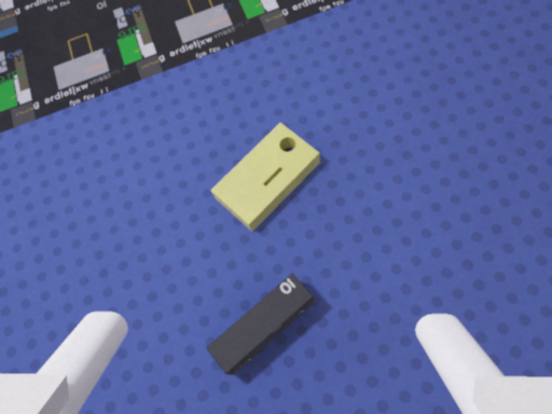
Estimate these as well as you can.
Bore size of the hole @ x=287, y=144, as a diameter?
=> ~0.7 inches
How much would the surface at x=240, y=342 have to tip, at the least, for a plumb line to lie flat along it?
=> ~90 degrees
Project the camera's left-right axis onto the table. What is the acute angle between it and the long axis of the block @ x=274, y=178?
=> ~46 degrees
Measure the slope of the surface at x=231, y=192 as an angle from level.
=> ~0 degrees
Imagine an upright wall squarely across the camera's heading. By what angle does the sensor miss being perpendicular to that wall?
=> ~22 degrees
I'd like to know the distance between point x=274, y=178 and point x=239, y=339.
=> ~6.4 inches
